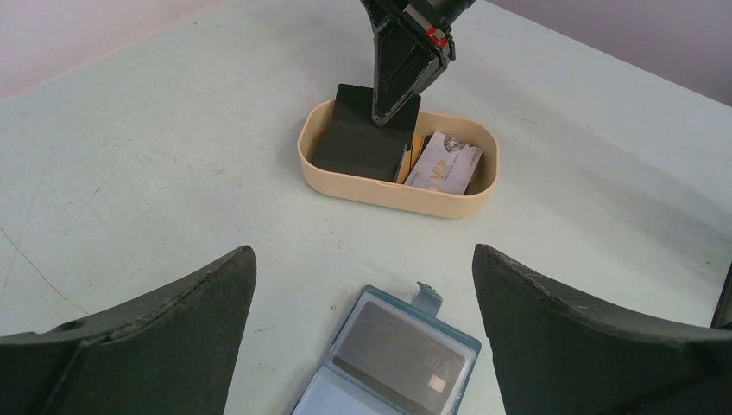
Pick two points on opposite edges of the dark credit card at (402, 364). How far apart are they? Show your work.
Actual size ≈ 8.5 cm
Edges: (348, 332), (450, 392)
Apparent size = √((450 - 348)² + (392 - 332)²) = 118 px
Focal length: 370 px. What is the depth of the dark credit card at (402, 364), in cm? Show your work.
Distance from the camera = focal length · actual size / apparent size = 370 · 8.5 / 118 = 26.7 cm
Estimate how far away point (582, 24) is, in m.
0.57
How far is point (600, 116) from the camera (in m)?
0.45
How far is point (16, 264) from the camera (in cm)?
31.9
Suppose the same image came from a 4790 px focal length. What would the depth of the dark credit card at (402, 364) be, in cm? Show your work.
Distance from the camera = focal length · actual size / apparent size = 4790 · 8.5 / 118 = 345.0 cm
